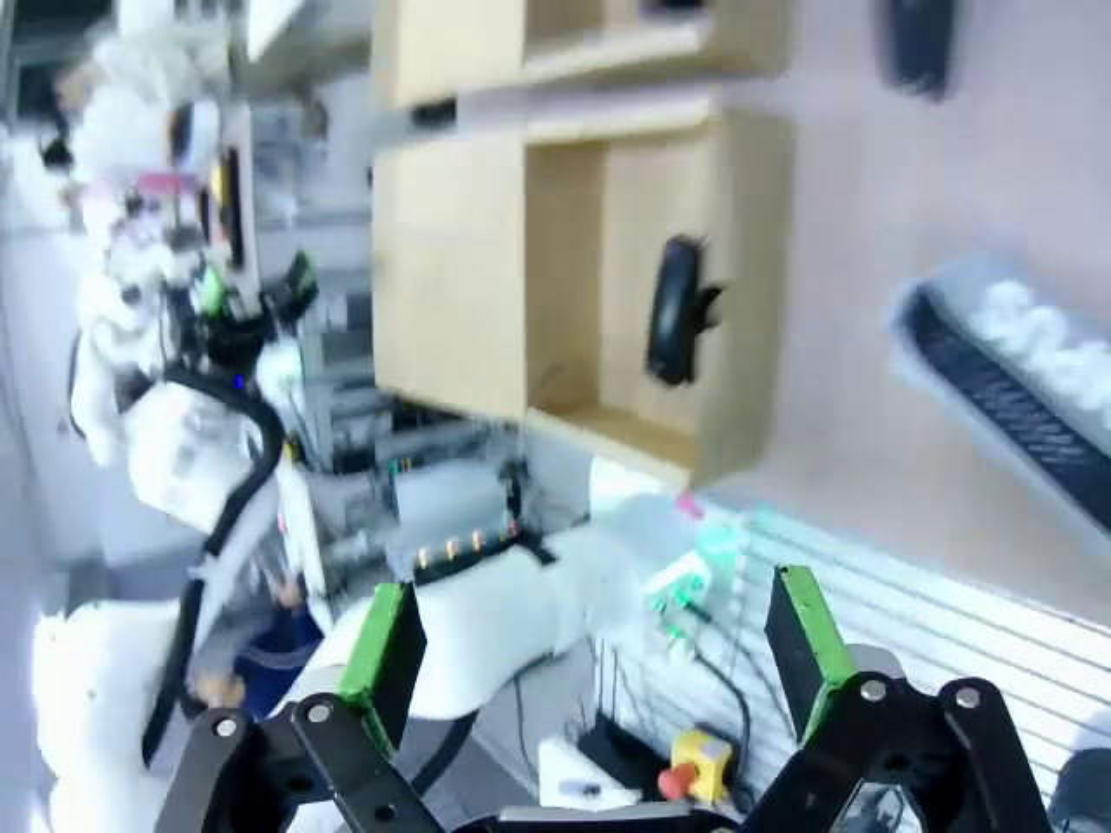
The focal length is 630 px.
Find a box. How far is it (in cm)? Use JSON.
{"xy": [518, 238], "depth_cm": 48.5}
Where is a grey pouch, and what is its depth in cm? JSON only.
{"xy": [1016, 363], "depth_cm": 24.6}
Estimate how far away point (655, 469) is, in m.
0.424
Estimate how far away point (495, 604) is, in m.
0.554
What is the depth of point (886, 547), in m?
0.381
